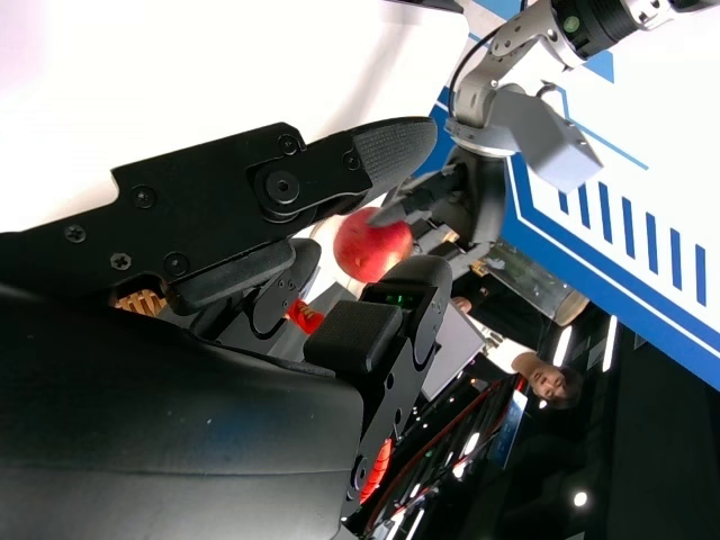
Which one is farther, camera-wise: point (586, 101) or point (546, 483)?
point (546, 483)

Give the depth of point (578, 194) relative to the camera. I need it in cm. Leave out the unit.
111.8

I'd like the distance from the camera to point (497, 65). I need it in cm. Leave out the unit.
36.8

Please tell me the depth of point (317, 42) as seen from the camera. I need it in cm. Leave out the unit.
33.9

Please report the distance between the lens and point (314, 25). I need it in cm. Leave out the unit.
32.2

